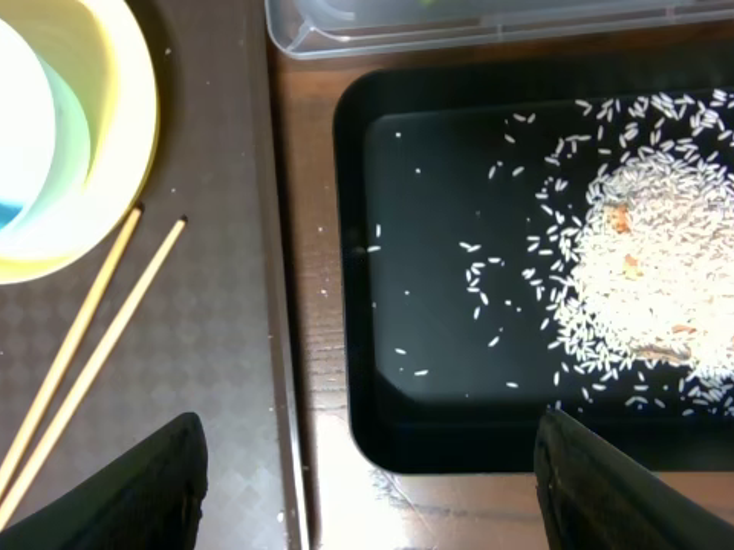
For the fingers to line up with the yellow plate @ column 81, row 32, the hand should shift 16 centimeters to the left.
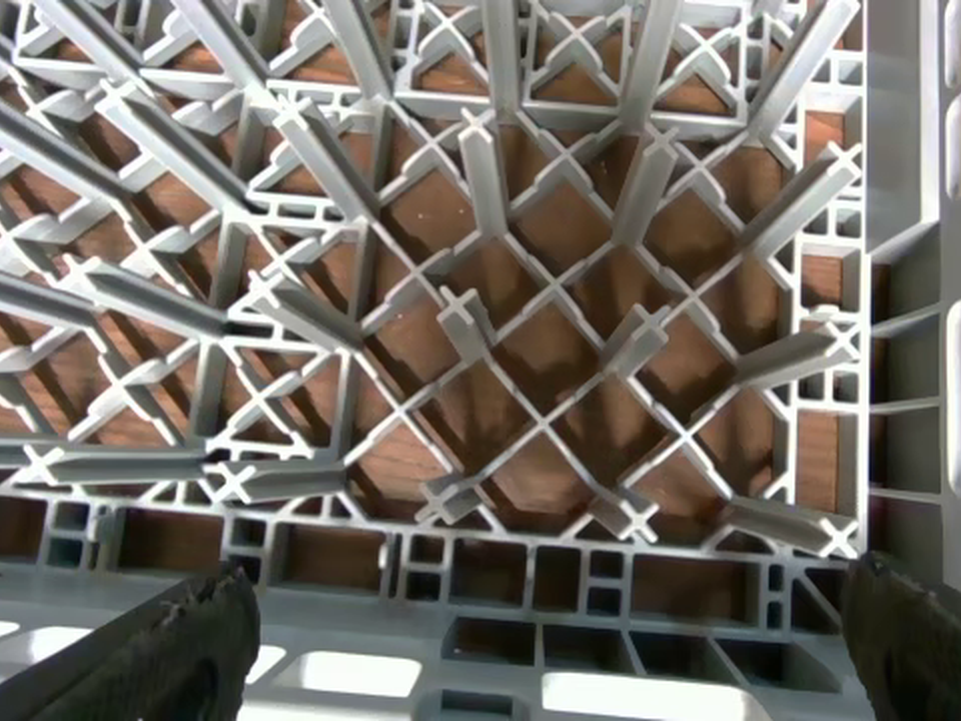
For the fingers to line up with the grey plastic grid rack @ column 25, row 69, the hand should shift 22 centimeters to the left.
